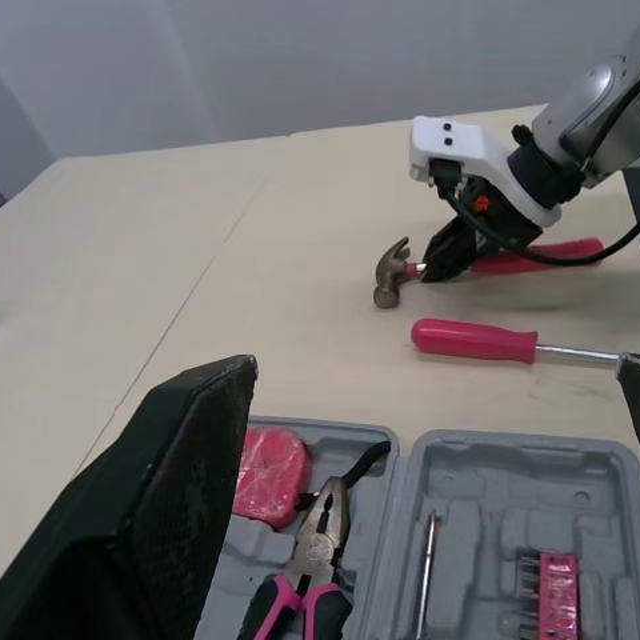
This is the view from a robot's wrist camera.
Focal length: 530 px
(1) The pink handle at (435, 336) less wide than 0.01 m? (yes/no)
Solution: No
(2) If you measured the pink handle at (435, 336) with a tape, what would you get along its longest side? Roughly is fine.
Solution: About 0.08 m
